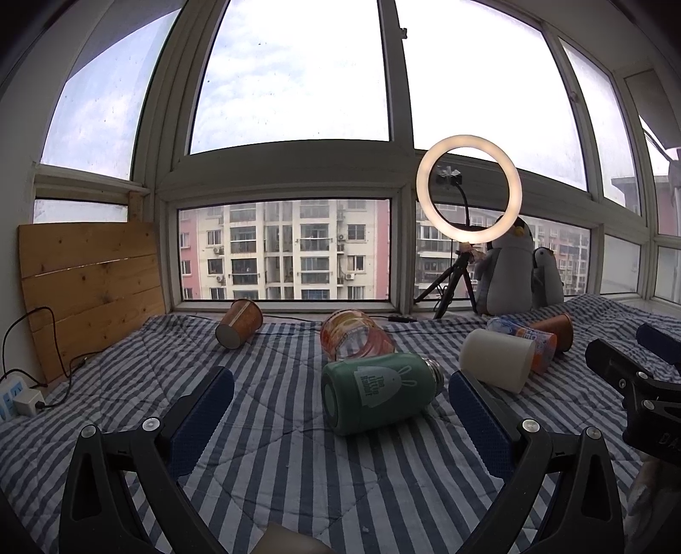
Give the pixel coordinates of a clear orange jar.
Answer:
[356,337]

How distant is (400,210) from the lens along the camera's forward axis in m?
0.637

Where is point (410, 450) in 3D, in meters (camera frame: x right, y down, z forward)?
(0.062, 0.145, 0.202)

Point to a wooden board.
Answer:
(90,290)

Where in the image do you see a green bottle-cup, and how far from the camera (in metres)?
[375, 390], 0.218 metres

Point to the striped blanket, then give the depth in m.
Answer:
(277, 460), 0.190 m

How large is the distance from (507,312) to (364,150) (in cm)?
55.6

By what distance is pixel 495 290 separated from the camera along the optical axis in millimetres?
606

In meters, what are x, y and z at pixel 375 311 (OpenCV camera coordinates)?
(0.087, 0.054, 0.683)

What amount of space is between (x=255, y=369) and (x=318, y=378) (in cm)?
9.8

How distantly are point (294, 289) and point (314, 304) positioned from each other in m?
0.072

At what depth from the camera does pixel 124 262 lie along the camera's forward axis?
1.508 ft

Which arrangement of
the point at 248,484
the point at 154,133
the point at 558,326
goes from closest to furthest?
1. the point at 248,484
2. the point at 558,326
3. the point at 154,133

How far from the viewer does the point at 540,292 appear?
61.2 cm

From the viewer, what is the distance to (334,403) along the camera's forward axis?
0.219 meters

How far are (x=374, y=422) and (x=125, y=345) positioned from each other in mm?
474

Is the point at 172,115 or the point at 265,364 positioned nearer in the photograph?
the point at 265,364

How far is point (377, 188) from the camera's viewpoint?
62.6 cm

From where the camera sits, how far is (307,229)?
0.683 m

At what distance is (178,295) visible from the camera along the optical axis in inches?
26.90

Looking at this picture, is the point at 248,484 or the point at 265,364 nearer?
the point at 248,484
